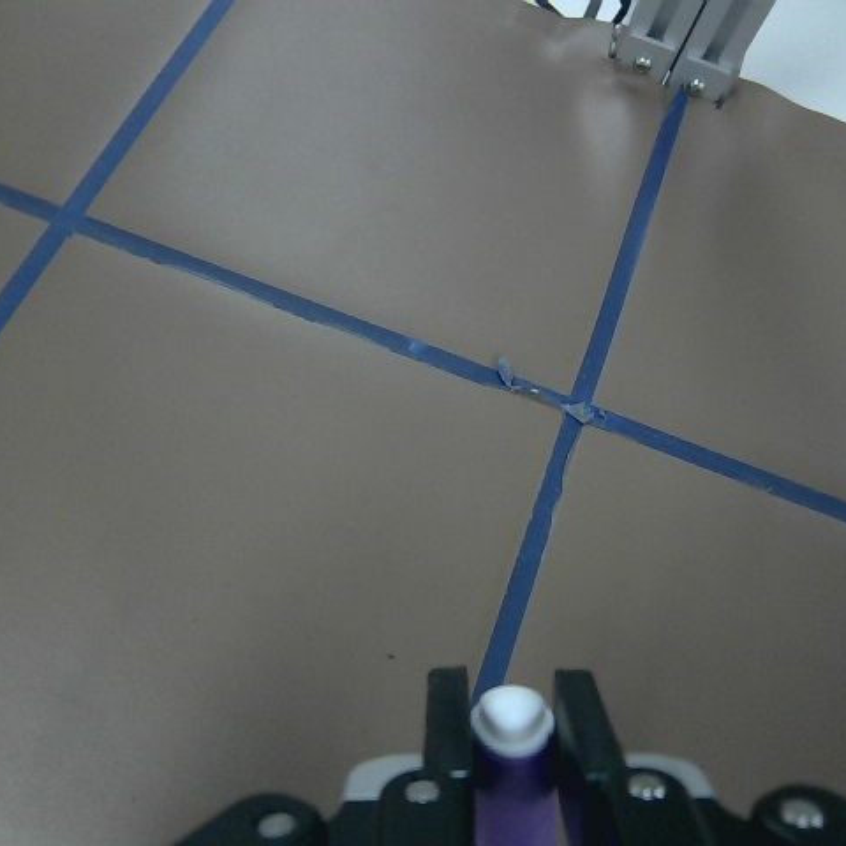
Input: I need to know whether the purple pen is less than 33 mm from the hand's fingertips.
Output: Yes.
